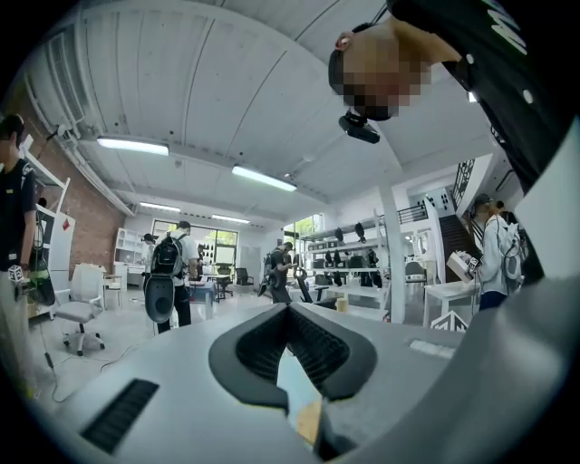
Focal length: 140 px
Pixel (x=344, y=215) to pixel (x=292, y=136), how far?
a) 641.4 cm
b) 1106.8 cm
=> a
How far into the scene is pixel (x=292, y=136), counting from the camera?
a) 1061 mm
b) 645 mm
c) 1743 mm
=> c
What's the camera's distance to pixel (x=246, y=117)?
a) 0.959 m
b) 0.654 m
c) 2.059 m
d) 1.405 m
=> d
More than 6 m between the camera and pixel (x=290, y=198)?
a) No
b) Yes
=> a
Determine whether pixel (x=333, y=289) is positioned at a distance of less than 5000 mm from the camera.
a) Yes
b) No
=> a
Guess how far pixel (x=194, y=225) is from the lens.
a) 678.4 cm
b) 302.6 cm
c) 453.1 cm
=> c
